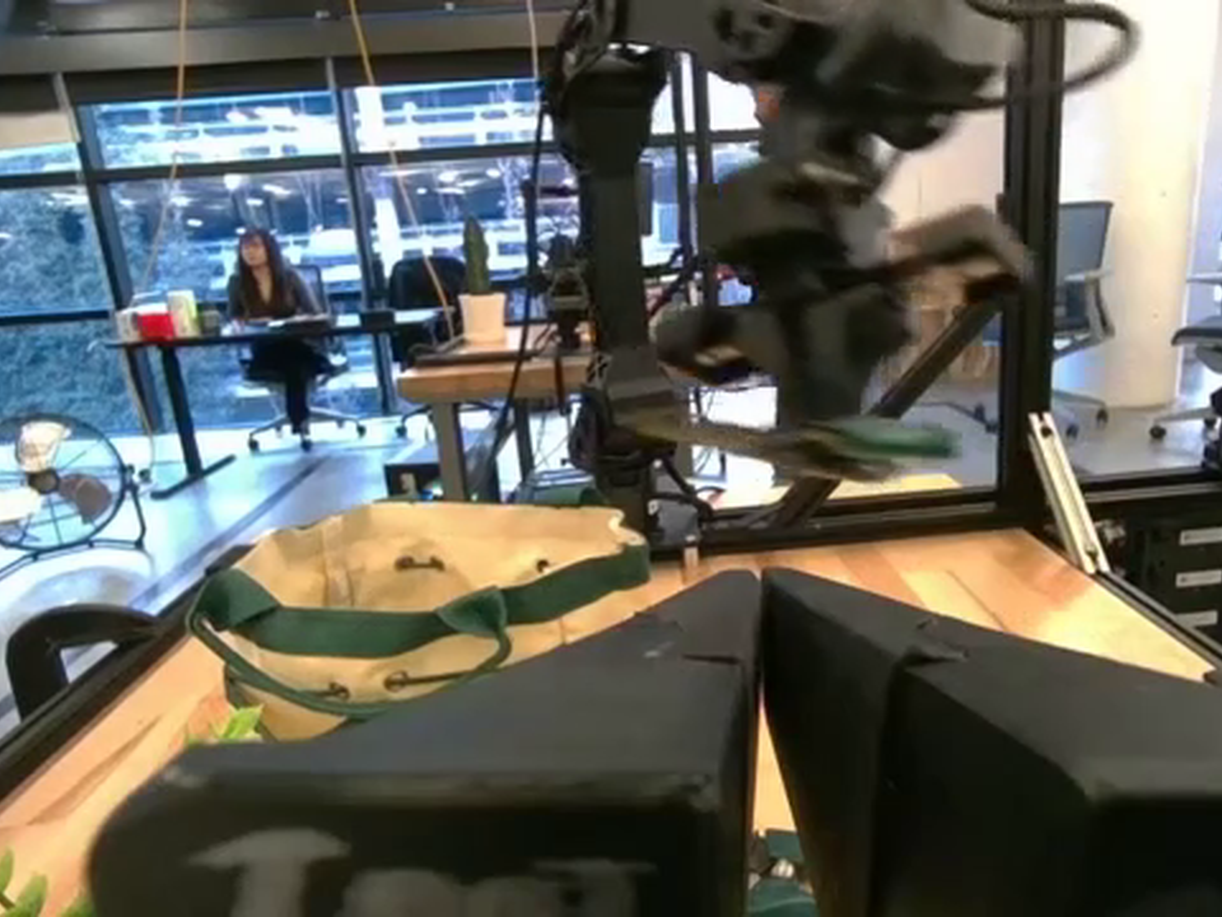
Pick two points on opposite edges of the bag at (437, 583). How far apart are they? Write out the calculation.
Physical size ≈ 19.1 cm
Opposite edges: (223, 658), (620, 521)
Apparent size = √((620 − 223)² + (658 − 521)²) = 420 px
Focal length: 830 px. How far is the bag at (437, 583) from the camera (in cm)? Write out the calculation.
Distance = focal length × physical size / apparent size = 830 × 19.1 / 420 = 37.7 cm
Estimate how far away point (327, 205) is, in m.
4.280
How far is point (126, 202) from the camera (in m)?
4.245
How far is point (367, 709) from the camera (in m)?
0.342
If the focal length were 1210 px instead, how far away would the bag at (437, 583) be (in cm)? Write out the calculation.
Distance = focal length × physical size / apparent size = 1210 × 19.1 / 420 = 55.0 cm
